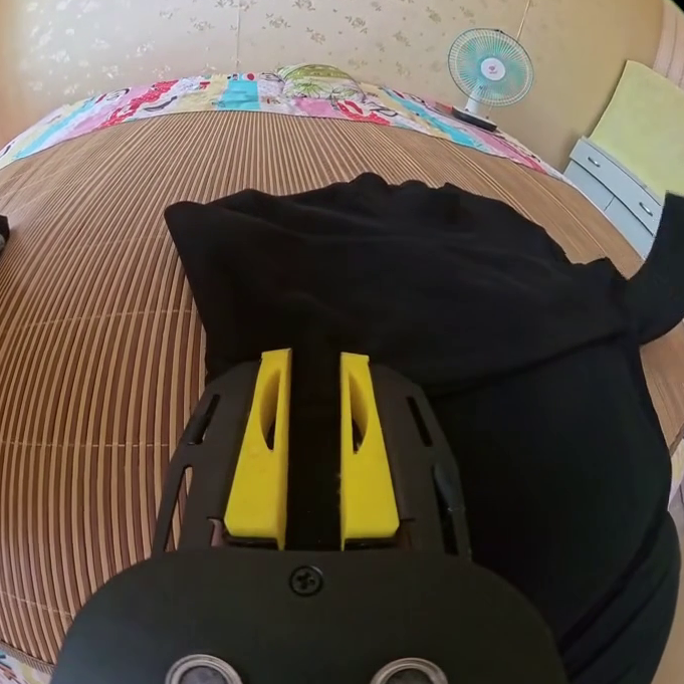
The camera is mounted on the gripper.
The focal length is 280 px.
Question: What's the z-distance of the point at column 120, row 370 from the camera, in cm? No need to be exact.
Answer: 16 cm.

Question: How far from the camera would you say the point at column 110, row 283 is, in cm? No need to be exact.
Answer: 20 cm.

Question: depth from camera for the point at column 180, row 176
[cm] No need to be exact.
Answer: 32 cm.

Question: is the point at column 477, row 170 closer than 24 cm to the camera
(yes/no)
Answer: No.

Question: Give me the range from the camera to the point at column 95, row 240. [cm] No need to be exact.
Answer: 22 cm.

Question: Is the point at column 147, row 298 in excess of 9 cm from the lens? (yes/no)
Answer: Yes.

